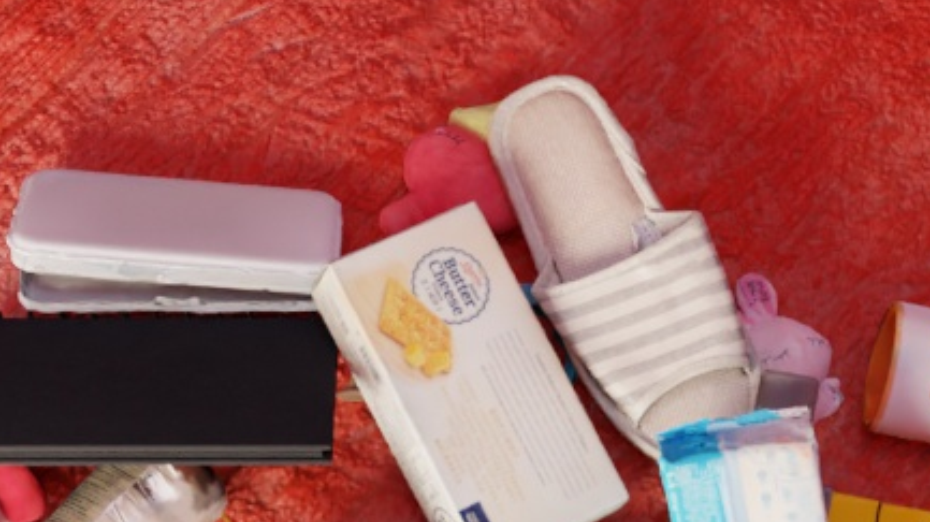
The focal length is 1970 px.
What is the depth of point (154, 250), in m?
1.216
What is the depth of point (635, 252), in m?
1.192
